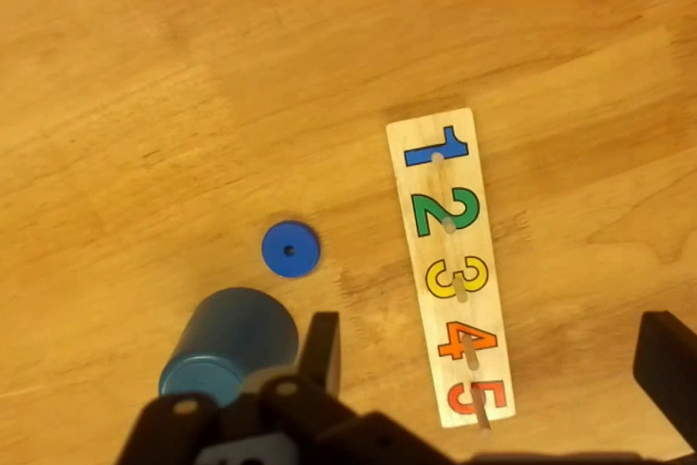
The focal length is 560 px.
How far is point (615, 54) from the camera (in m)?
0.334
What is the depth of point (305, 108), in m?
0.345
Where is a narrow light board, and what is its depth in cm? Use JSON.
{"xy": [433, 148], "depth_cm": 34.7}
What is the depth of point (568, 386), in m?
0.399
